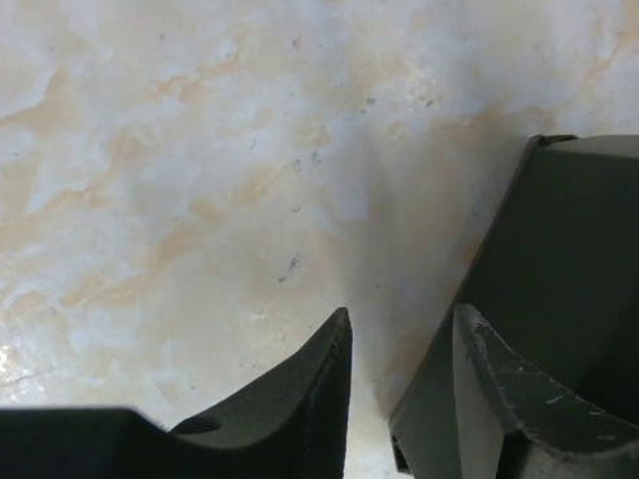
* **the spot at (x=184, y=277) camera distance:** 0.21 m
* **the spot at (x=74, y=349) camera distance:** 0.21 m
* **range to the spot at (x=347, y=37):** 0.20 m
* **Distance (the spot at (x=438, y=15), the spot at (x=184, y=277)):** 0.13 m
